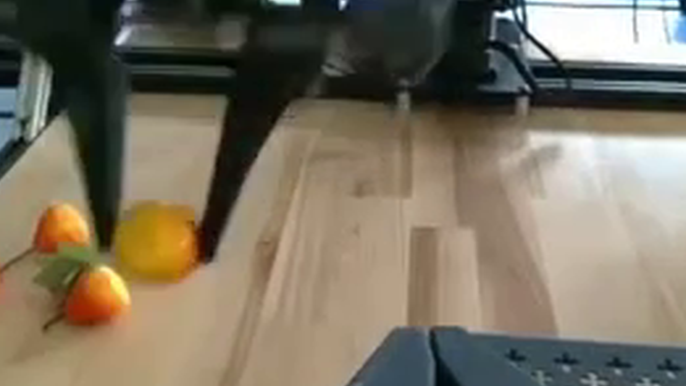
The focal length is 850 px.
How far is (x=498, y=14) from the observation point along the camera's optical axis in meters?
0.835

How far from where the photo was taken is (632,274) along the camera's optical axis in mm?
543

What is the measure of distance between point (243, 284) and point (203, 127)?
0.806 feet

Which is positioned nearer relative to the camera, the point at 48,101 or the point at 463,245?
the point at 463,245

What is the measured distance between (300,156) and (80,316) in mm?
253

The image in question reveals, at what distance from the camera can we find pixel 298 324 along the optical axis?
497 millimetres

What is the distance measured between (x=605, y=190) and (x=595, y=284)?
133 mm

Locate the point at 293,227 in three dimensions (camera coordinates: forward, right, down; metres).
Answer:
(0.596, -0.034, 0.024)

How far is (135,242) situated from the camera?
296mm

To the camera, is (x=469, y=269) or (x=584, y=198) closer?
(x=469, y=269)

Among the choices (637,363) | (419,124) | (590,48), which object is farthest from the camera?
(590,48)

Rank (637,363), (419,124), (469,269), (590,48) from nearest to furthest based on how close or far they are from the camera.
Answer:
1. (637,363)
2. (469,269)
3. (419,124)
4. (590,48)

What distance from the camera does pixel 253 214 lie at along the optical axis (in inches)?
24.01

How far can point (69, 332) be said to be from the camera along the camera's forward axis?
1.611 feet

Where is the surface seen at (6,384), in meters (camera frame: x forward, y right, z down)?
(0.450, -0.178, 0.102)

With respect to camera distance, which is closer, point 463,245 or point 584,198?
point 463,245

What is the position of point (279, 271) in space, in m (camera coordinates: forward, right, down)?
(0.546, -0.040, 0.051)

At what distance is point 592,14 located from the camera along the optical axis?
360.9 cm

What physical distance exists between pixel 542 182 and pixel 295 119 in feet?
0.747

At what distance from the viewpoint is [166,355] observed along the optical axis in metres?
0.472

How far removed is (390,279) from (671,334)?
0.560 ft

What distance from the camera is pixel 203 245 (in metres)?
0.302

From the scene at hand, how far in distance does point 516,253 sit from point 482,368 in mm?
486
